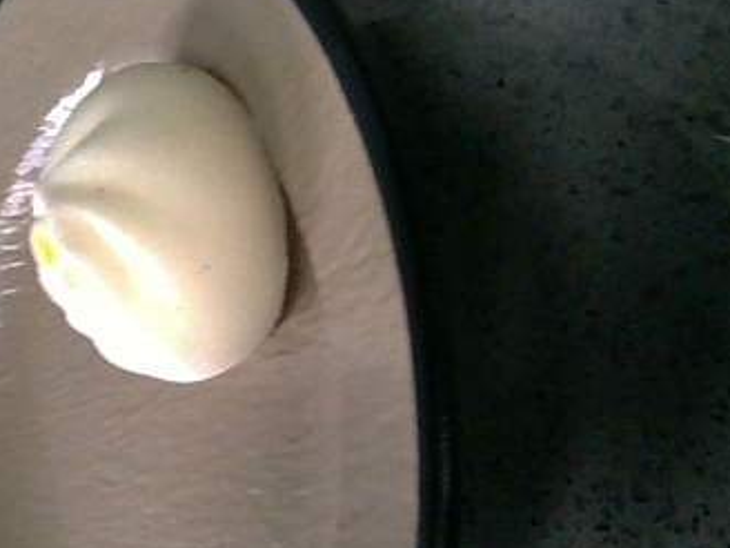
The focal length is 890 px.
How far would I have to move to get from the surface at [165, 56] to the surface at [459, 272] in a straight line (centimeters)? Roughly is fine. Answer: 7 cm
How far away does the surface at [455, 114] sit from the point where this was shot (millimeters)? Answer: 179 mm
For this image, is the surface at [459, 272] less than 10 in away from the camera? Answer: yes
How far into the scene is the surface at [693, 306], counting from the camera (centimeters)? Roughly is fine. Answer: 14 cm
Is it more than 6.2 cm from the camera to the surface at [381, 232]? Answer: yes
